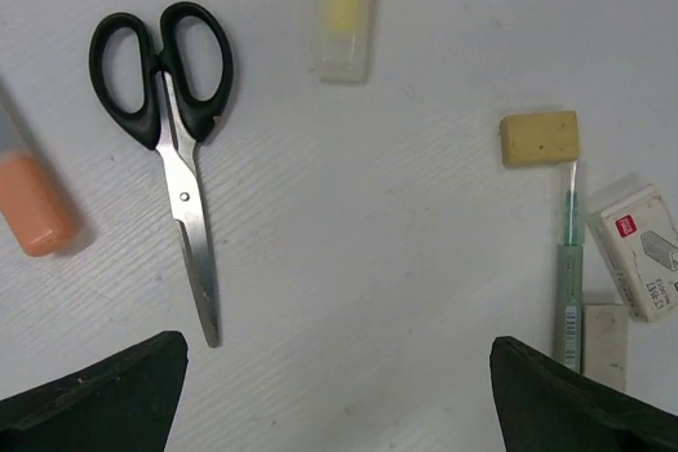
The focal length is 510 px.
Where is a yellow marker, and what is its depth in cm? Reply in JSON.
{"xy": [342, 21], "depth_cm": 22.5}
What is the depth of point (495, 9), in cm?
23.7
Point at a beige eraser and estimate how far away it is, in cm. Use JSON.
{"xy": [535, 137], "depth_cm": 22.8}
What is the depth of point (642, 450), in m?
0.07
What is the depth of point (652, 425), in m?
0.08
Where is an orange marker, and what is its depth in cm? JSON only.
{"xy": [25, 191], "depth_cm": 21.9}
